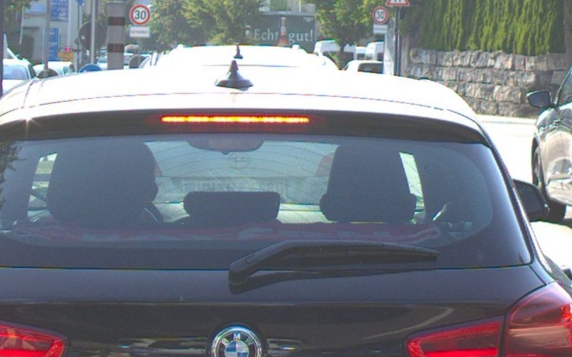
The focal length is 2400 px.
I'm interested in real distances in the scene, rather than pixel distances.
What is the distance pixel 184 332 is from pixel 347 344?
331mm

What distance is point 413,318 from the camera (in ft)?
16.4

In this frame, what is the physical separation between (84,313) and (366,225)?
85 cm

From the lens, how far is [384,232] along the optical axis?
5.56m

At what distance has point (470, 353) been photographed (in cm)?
491

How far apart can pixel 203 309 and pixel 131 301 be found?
0.15m

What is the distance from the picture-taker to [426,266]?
526 cm

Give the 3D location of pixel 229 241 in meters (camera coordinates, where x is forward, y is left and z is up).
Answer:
(5.41, 0.13, -0.14)

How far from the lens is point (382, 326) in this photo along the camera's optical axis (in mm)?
4872

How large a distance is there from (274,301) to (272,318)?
0.13ft

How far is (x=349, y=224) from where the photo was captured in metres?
5.54

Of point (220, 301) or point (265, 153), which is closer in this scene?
point (220, 301)

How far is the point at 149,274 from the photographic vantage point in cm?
493

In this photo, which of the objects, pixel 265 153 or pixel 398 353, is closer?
pixel 398 353

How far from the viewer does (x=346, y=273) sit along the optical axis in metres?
4.93

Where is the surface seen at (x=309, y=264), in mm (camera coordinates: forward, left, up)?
(4907, -49, -175)

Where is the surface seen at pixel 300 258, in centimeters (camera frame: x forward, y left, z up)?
(536, -3, -18)

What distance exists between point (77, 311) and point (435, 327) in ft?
2.38

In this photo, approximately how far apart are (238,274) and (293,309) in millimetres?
153

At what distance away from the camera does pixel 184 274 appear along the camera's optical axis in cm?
496

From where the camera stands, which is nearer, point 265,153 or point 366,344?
point 366,344
